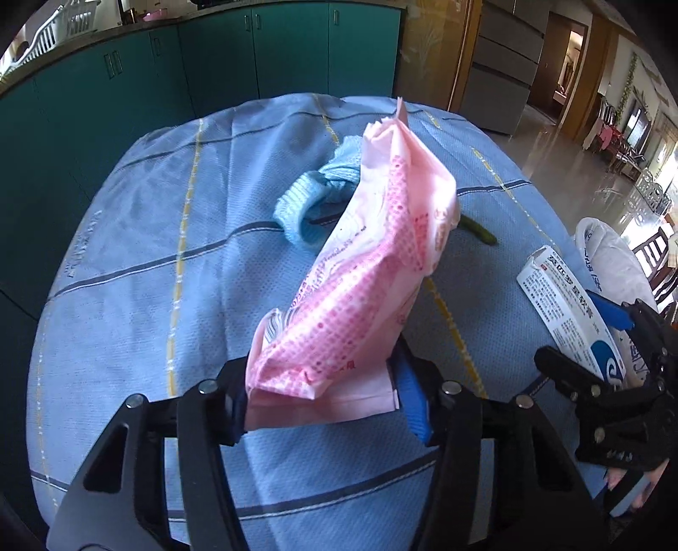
Can you tell how far the crinkled pink plastic wrapper @ column 360, row 280 is from the camera in centimetres? Answer in JSON.
Answer: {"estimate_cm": 7.2}
For this image, determine the depth of the surface at column 213, row 255. Use centimetres. Answer in JSON.
Answer: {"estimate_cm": 16.0}
For my depth test, please say which of the surface at column 212, row 99 and the soft light-blue waffle-knit cloth @ column 314, row 204 is the farther object. Answer in JSON.
Answer: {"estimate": "surface at column 212, row 99"}
How far from the crinkled pink plastic wrapper @ column 360, row 280 is the soft light-blue waffle-knit cloth @ column 314, row 204 in centimetres? Answer in JSON.
Answer: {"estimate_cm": 9.6}
